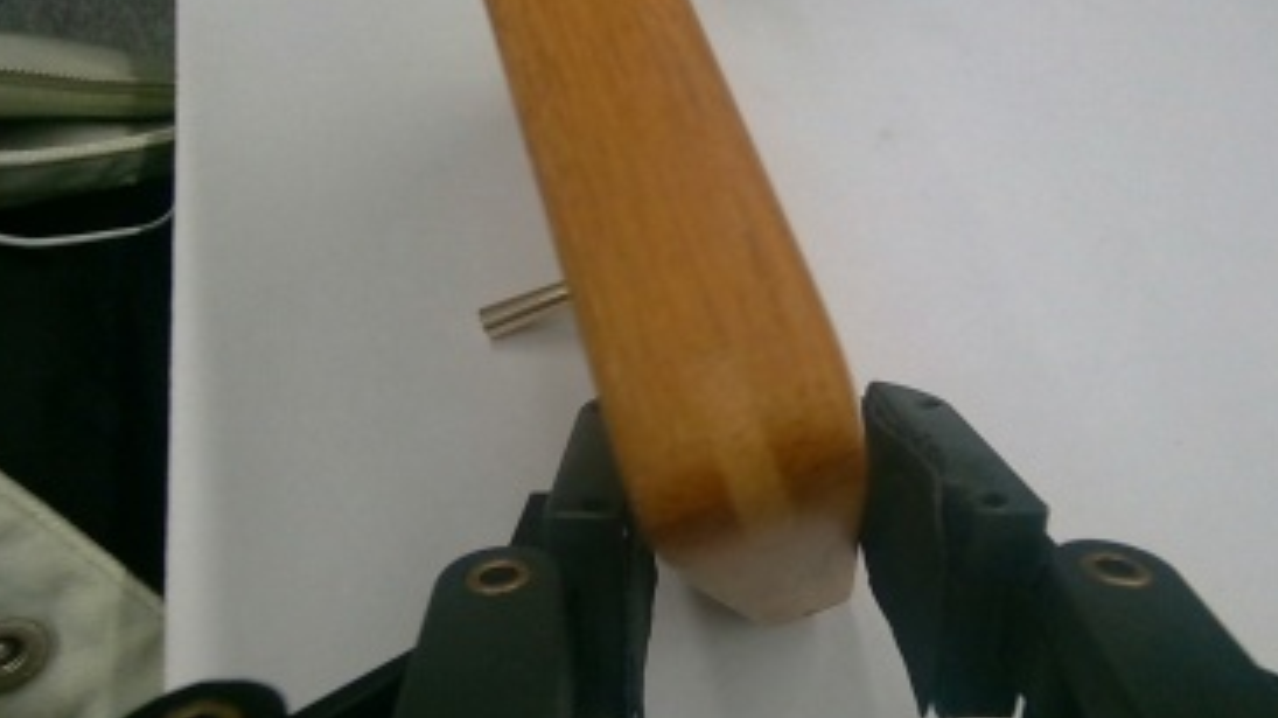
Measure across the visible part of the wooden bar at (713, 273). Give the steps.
Real size ~ 2.3 cm
Opposite edges: (576, 313), (798, 249)
Size in pixels = sqrt((798 - 576)**2 + (313 - 249)**2) = 231 px
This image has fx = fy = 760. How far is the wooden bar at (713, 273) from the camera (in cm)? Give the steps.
Depth = focal length * real size / size in pixels = 760 * 2.3 / 231 = 7.6 cm
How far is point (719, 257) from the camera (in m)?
0.07
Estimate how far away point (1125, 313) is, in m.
0.24
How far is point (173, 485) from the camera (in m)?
0.15
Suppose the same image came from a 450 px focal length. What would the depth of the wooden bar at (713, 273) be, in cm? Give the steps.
Depth = focal length * real size / size in pixels = 450 * 2.3 / 231 = 4.5 cm
